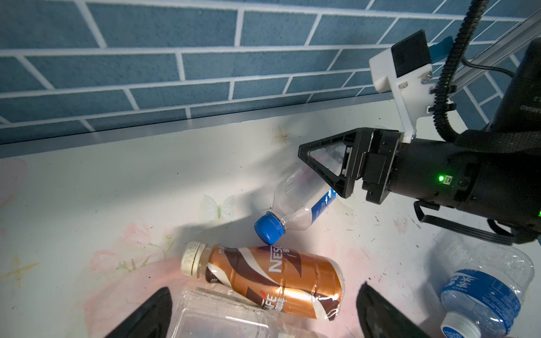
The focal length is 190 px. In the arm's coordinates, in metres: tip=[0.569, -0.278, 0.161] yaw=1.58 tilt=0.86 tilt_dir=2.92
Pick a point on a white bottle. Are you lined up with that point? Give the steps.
White bottle: pixel (305, 210)
Going straight down, the gripper lands at: (235, 279)
Gap right in the image ≈ 0.080 m
Gap up in the image ≈ 0.067 m
Image right, in the arm's axes = (cos(yaw), sin(yaw)) = (cos(1.58), sin(1.58)) = (-0.009, 1.000)
Image up, in the arm's axes = (-sin(yaw), cos(yaw)) = (-1.000, -0.009)
Move = gap right × image right + gap up × image up = 0.080 × (-0.009, 1.000) + 0.067 × (-1.000, -0.009) = (-0.068, 0.079) m
Goal = tip + move = (0.569, -0.278) + (-0.068, 0.079) = (0.501, -0.199) m
Length of the move = √((-0.068)² + 0.079²) = 0.104 m
Lined up (within 0.02 m)? 0.104 ≥ 0.02, so no
